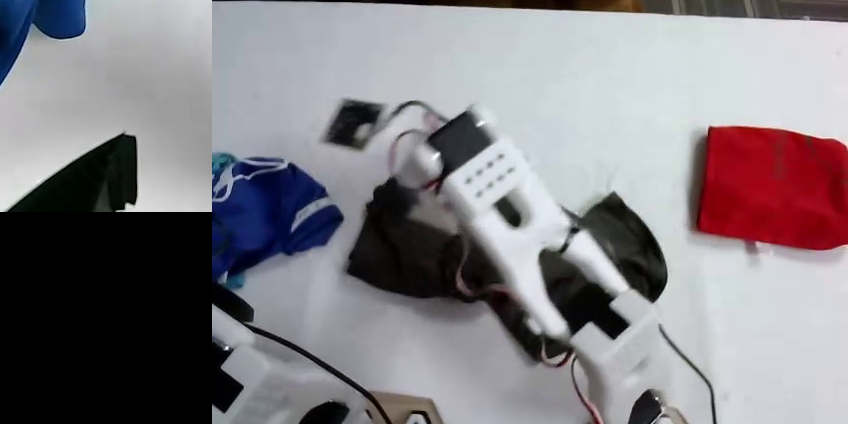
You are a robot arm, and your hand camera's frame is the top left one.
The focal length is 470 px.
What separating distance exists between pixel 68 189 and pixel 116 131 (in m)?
0.10

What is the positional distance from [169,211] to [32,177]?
69 mm

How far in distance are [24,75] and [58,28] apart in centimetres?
3.3

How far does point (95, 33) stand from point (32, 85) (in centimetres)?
3.4

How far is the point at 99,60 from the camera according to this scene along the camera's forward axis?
0.19 m

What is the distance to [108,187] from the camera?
11.7 centimetres

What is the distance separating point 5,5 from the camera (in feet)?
0.40

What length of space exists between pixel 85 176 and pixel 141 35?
8.4 centimetres

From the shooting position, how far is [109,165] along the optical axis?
120 mm

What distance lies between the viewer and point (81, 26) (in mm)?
170

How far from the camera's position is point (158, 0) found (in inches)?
6.92

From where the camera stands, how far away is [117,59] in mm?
189

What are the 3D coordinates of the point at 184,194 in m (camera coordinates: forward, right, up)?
(0.228, 0.038, -0.043)

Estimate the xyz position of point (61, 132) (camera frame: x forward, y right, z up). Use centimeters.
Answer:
(20.7, -1.9, -1.1)

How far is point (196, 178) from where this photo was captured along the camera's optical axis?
0.22 metres

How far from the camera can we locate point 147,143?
0.693ft

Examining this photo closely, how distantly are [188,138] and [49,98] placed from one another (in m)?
0.06

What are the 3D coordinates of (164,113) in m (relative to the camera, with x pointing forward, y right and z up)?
(0.203, 0.025, -0.003)
